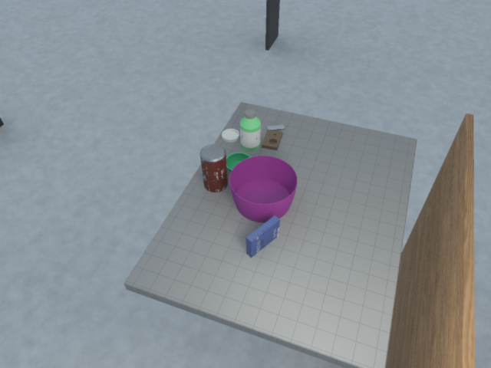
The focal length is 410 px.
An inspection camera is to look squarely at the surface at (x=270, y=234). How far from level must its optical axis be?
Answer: approximately 0 degrees
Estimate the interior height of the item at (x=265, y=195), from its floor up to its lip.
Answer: approximately 3.1 inches
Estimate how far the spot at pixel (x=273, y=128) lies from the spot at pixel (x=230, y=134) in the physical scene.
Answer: approximately 5.3 inches
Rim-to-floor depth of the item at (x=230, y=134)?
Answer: approximately 0.4 inches
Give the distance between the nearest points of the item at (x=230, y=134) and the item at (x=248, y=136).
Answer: approximately 0.6 inches
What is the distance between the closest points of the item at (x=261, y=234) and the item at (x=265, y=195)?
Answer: approximately 0.8 inches
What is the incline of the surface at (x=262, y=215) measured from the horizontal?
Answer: approximately 81 degrees
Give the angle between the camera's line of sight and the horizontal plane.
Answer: approximately 47 degrees
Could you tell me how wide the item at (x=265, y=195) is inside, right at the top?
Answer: approximately 6.6 inches
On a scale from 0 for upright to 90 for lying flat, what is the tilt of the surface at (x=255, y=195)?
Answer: approximately 90 degrees
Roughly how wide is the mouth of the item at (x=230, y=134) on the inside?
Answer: approximately 1.9 inches
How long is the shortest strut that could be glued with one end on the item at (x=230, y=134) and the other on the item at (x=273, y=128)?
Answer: approximately 3.6 inches
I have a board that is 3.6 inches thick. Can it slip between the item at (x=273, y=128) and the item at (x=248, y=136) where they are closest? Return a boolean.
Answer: false
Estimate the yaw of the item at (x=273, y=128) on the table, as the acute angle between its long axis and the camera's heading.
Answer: approximately 81 degrees
